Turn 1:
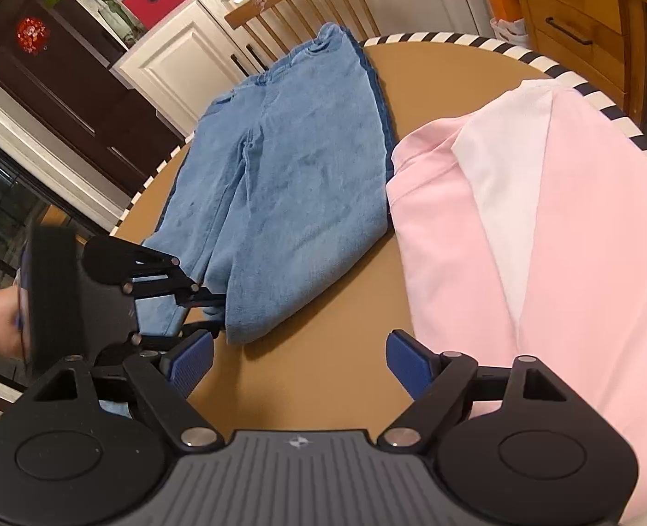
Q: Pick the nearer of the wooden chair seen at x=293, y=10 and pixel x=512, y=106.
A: Pixel x=512, y=106
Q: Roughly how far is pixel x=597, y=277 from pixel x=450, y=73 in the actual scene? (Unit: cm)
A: 32.0 centimetres
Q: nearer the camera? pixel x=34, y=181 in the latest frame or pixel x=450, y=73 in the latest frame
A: Pixel x=450, y=73 in the latest frame
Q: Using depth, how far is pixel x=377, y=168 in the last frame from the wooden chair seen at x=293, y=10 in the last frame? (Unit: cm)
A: 95.7 centimetres
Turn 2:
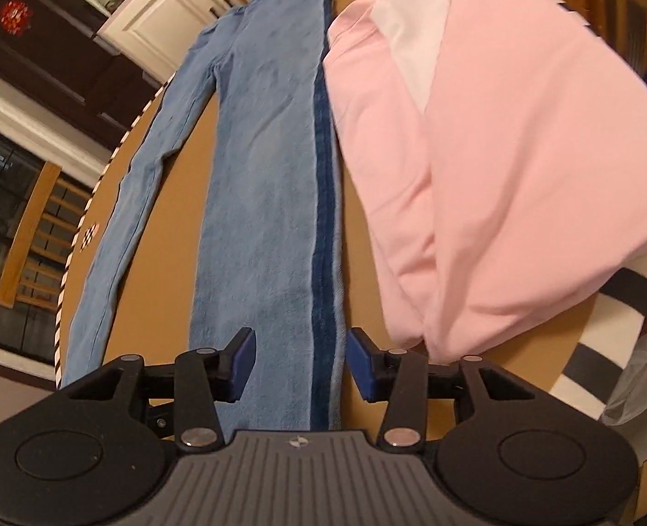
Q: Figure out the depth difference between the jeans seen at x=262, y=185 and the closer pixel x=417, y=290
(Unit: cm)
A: 12.5 centimetres
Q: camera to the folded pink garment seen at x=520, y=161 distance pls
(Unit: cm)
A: 13.5 centimetres
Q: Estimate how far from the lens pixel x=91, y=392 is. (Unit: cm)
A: 6.7 centimetres
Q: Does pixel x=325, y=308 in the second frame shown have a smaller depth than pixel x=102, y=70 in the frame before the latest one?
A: Yep
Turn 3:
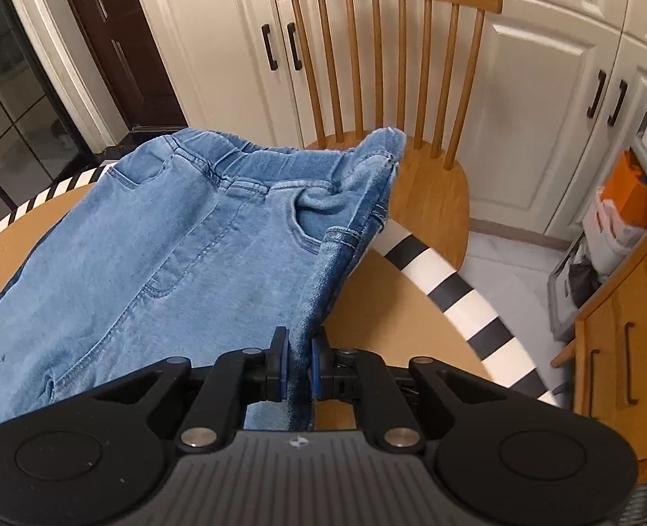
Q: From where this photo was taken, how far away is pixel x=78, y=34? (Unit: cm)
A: 124.7 centimetres
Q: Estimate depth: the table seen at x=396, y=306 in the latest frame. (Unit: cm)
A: 23.8 centimetres
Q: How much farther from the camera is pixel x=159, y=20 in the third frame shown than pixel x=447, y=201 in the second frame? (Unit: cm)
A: 59.6 centimetres
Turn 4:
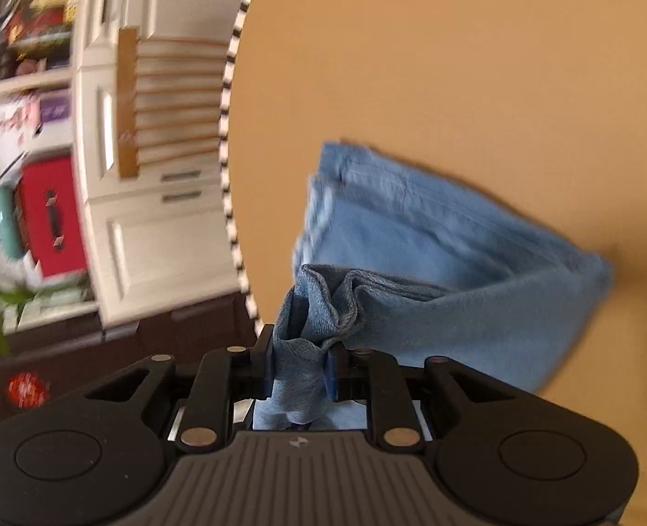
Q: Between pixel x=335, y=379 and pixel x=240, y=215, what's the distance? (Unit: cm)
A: 46.9 centimetres
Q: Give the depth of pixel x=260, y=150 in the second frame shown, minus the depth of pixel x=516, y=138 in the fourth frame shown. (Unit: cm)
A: 11.4 centimetres
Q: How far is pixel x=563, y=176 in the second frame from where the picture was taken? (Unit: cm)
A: 12.0 centimetres
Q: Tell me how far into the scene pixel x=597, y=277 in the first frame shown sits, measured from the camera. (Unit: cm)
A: 14.0 centimetres
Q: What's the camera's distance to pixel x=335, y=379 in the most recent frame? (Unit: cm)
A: 9.3 centimetres
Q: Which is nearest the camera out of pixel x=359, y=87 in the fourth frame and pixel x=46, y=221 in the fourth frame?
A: Pixel x=359, y=87 in the fourth frame
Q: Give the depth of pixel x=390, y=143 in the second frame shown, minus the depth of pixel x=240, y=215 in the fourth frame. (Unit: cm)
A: -33.8 centimetres
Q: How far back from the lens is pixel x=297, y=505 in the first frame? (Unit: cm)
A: 4.1 centimetres
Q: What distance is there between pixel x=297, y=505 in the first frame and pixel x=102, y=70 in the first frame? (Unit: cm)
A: 214.8 centimetres
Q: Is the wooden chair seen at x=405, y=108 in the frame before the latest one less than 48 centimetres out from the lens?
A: Nope
